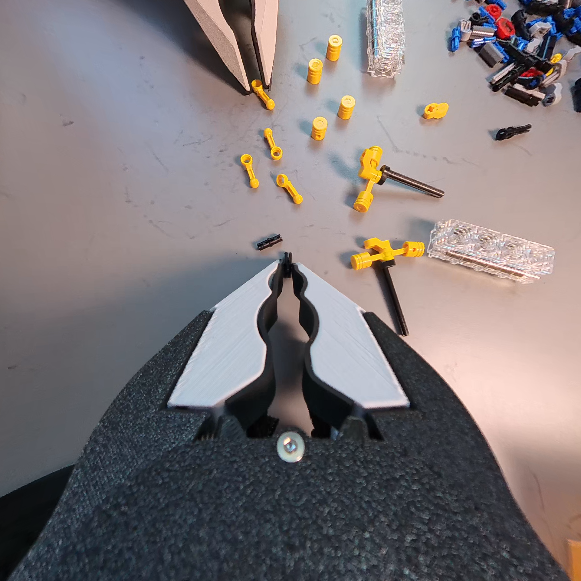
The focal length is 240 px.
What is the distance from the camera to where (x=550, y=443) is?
0.147 m

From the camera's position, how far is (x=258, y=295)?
10.5 centimetres

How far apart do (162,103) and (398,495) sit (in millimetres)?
232

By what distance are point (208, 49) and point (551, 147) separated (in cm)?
25.8

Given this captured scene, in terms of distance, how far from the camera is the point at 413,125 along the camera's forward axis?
0.174m

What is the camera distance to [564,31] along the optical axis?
18.7 centimetres

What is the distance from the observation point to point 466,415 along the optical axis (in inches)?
2.44

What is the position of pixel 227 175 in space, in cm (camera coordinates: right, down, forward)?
(-4.2, -7.7, 16.2)

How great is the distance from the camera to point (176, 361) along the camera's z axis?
0.075 metres

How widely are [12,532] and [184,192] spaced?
190 millimetres

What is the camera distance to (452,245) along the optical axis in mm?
145

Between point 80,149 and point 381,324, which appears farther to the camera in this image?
point 80,149

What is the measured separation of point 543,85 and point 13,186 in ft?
1.228

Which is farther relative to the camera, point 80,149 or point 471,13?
point 471,13

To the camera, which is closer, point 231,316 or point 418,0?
point 231,316

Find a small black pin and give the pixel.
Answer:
(287, 262)

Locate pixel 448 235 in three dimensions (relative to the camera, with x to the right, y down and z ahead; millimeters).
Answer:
(94, -32, 145)

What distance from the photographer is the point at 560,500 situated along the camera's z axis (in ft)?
0.469
